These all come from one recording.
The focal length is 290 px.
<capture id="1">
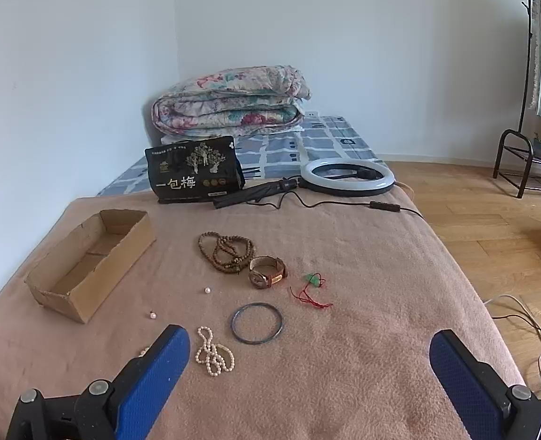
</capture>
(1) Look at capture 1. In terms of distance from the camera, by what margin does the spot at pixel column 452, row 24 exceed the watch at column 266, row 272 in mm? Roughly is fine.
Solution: Approx. 836 mm.
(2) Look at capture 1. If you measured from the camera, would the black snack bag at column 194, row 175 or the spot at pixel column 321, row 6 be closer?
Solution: The black snack bag at column 194, row 175.
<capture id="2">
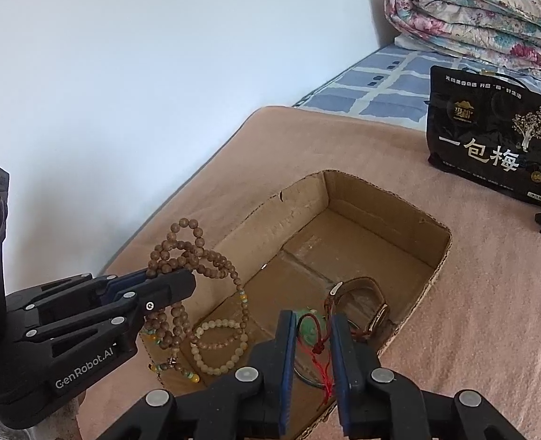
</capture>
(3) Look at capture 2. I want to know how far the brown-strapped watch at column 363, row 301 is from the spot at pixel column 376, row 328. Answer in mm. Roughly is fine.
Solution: Approx. 40 mm.
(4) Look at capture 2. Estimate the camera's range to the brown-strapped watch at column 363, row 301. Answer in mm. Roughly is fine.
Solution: Approx. 257 mm.
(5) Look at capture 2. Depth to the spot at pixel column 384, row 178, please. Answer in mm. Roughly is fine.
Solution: Approx. 370 mm.
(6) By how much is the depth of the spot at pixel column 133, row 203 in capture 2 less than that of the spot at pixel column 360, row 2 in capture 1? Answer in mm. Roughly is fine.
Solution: 900 mm.
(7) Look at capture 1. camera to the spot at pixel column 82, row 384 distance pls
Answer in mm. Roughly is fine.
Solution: Approx. 286 mm.
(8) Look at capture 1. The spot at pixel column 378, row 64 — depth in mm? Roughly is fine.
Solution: Approx. 1527 mm.
